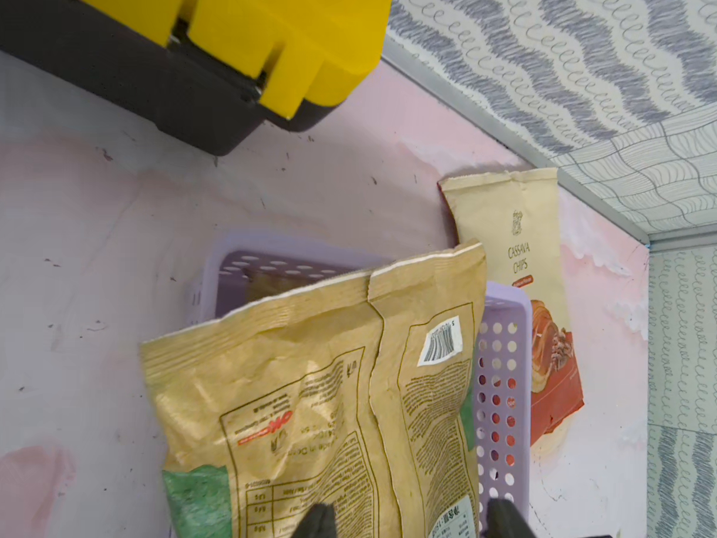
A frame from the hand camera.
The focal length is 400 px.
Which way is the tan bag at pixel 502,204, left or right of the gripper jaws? right
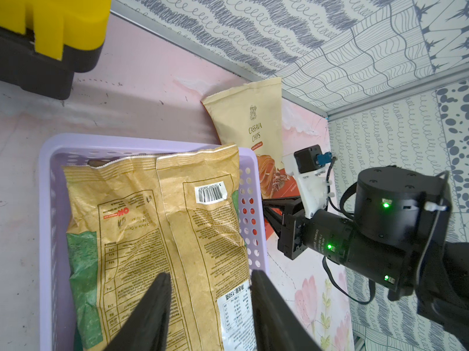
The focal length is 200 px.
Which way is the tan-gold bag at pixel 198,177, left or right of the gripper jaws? left
